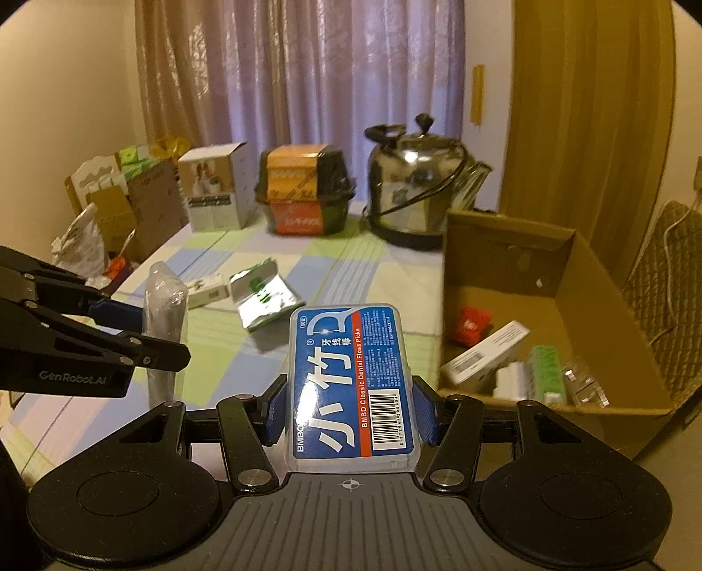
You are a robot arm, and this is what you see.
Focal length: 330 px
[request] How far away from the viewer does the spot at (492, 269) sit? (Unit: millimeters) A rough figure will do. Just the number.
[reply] 482
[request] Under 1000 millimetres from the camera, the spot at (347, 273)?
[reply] Yes.
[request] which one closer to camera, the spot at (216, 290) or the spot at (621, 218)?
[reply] spot at (216, 290)
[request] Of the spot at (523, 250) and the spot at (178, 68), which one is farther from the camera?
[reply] spot at (178, 68)
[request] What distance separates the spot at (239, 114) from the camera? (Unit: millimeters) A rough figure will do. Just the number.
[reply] 1437
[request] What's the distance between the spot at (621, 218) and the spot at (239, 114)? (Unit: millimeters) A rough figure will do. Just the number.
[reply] 1723
